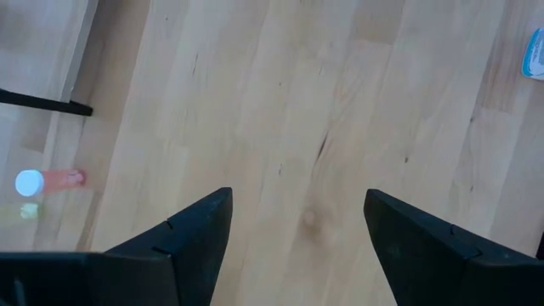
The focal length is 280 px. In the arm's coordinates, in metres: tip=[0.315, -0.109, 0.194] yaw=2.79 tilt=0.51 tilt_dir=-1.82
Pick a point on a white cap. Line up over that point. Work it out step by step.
White cap: pixel (29, 181)
Where the gripper would land: (294, 200)
Gap right in the picture ~ -0.273 m
Gap up in the picture ~ 0.020 m
Picture right, in the arm's axes = (cos(yaw), sin(yaw)) = (cos(2.79), sin(2.79)) = (-0.939, 0.344)
Picture up, in the arm's axes = (-sin(yaw), cos(yaw)) = (-0.344, -0.939)
Move = gap right * picture right + gap up * picture up = -0.273 * (-0.939, 0.344) + 0.020 * (-0.344, -0.939) = (0.249, -0.113) m
Goal = tip + move = (0.315, -0.109) + (0.249, -0.113) = (0.564, -0.222) m
Distance to move = sqrt(0.249**2 + (-0.113)**2) = 0.273 m
Lined up before the move (within 0.02 m)? 0.273 >= 0.02, so no
